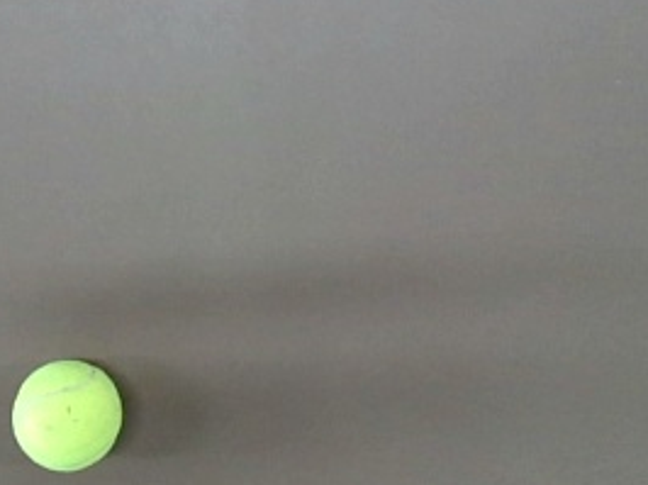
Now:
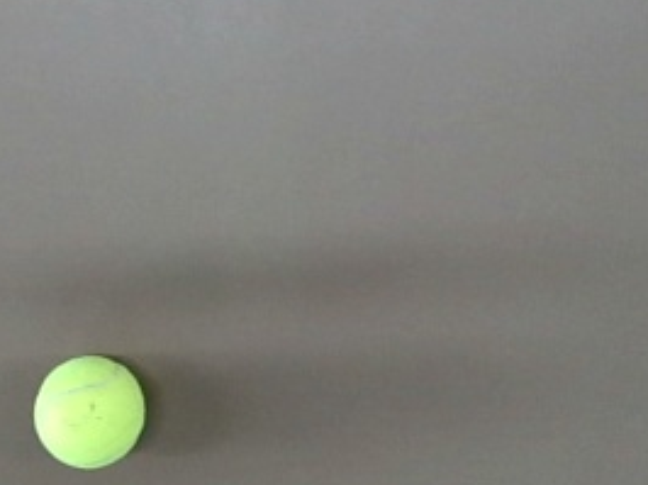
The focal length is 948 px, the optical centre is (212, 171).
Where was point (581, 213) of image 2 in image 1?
[548, 209]
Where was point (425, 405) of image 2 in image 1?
[399, 402]
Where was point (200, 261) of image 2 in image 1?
[175, 264]
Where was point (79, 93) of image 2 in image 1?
[51, 100]
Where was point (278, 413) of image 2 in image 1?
[255, 412]
